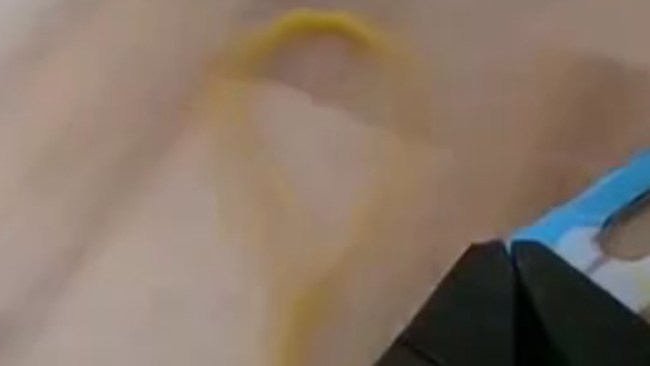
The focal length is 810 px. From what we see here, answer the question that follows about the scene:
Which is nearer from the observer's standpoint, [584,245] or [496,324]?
[496,324]

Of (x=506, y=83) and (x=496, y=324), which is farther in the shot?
(x=506, y=83)

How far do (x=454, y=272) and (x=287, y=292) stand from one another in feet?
0.079

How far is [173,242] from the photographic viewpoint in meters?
0.113

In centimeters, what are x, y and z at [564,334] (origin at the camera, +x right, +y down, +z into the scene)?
(2.3, 1.5, 7.6)

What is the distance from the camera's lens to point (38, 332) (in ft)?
0.367

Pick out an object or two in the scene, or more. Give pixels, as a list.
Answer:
- yellow rubber band [307,163]

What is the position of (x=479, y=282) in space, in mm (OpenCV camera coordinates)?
(18, 11, 90)

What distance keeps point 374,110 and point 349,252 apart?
0.070 ft

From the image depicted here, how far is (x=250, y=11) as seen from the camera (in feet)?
0.415

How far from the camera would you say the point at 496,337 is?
76 mm

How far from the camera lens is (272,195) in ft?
0.372

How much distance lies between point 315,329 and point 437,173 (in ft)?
0.088

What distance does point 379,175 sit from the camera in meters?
0.112

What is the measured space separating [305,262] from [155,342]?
0.84 inches

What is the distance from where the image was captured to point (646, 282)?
0.099 meters

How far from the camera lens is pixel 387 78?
11.8 centimetres

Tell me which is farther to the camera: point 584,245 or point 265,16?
point 265,16
